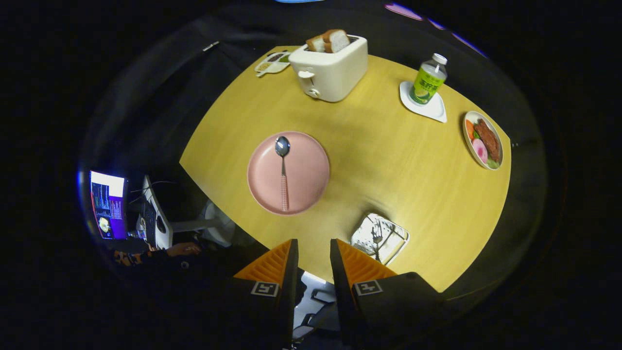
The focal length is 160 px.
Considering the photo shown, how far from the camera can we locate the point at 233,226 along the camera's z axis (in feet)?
3.894

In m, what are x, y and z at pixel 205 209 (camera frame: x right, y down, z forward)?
(-1.068, 0.319, 1.277)

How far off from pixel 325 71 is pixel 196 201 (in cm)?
155.3

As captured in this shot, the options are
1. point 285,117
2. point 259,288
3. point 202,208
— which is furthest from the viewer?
point 202,208

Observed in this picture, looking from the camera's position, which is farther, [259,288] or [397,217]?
[397,217]

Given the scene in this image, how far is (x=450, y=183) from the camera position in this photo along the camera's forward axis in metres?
0.273

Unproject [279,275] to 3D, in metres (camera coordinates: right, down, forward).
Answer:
(-0.023, 0.069, 0.083)

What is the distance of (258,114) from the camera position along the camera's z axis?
42.9 centimetres

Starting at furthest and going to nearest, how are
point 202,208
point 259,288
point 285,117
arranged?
point 202,208 > point 285,117 > point 259,288

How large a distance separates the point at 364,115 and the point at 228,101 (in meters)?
0.497

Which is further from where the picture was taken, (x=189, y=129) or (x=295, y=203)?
(x=189, y=129)

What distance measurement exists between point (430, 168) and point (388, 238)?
8.01 inches

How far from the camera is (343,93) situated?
1.084 feet

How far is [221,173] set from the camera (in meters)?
0.431

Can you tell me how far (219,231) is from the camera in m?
1.220

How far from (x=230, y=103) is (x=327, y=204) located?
0.537m

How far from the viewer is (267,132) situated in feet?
1.348

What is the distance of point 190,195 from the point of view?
3.701 ft

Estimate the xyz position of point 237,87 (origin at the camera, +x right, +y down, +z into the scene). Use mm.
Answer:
(-310, -436, 478)

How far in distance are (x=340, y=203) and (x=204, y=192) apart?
43.1cm

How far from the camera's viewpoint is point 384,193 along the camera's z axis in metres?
0.322

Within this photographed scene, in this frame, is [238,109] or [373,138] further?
[238,109]

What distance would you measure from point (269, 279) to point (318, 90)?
404 mm
